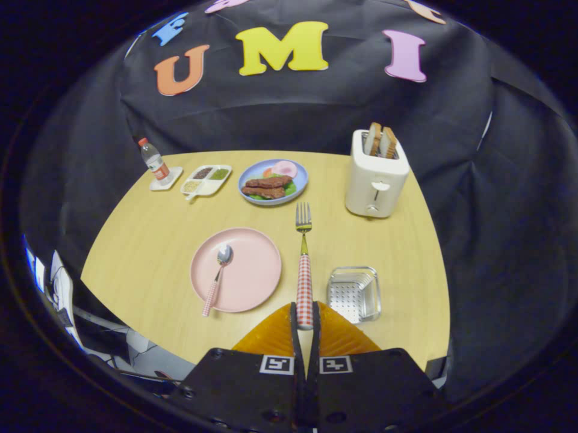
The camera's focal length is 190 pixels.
The spot at pixel (371, 326) nearer to the lens than the pink plate at pixel (250, 252)? (Y/N) Answer: Y.
Find the distance between the small bottle at pixel (154, 160) and the camera. Round it. Answer: 20 in.
Please report the distance between the lens and the spoon at pixel (217, 278). Round it. Answer: 14 in.
need distance the spoon at pixel (217, 278) to the wooden table at pixel (151, 240)
Round it. Answer: 11 in.
Which lies at a shorter distance from the camera: the divided white dish at pixel (206, 179) or the wooden table at pixel (151, 240)? Answer: The wooden table.
nearer the camera? the spot at pixel (312, 135) or the white toaster at pixel (375, 174) Answer: The white toaster at pixel (375, 174).
How far is the spot at pixel (386, 175) from where the picture was taken? Round it. Answer: 14 in.
Which one is deeper in the image, the spot at pixel (418, 340) or the spot at pixel (210, 150)? Answer: The spot at pixel (210, 150).
